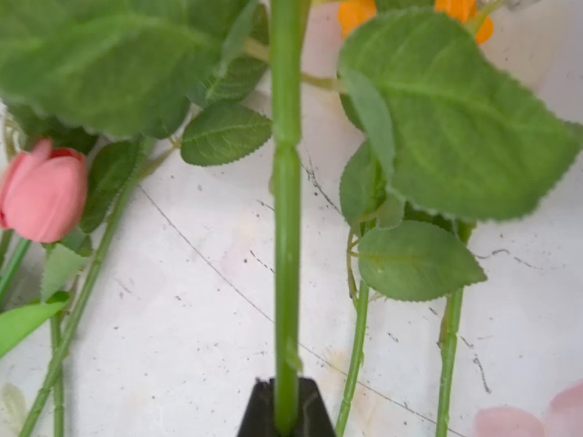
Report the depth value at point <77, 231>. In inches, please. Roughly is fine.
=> The depth is 8 in.
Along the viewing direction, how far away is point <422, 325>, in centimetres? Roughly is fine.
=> I'd say 20 cm.
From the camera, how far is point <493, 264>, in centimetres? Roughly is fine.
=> I'd say 20 cm.
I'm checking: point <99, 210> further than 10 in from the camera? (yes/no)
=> No.
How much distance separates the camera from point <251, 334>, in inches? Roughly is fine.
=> Estimated at 8 in.
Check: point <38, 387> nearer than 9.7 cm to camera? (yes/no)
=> No.
